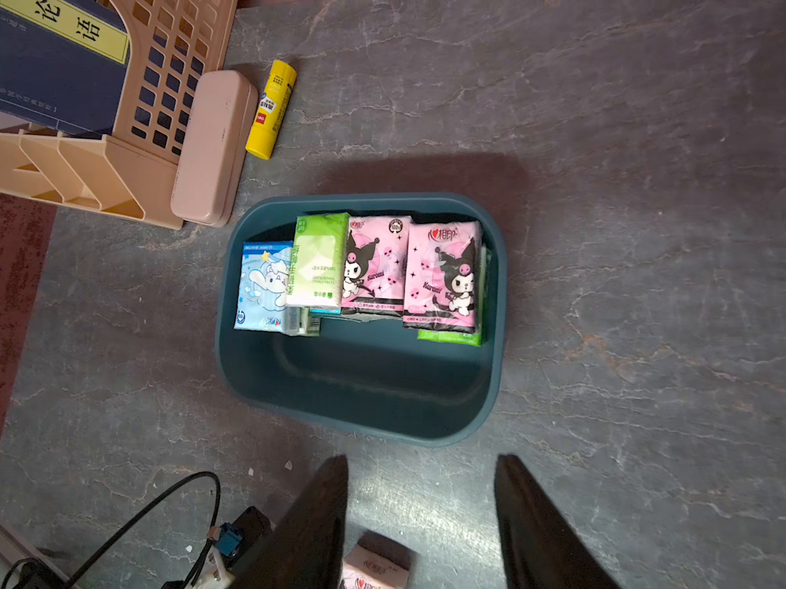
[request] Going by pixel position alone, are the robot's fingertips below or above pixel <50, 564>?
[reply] above
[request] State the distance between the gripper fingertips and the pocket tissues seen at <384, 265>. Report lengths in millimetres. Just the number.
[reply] 170
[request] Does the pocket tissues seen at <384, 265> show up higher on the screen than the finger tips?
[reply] yes
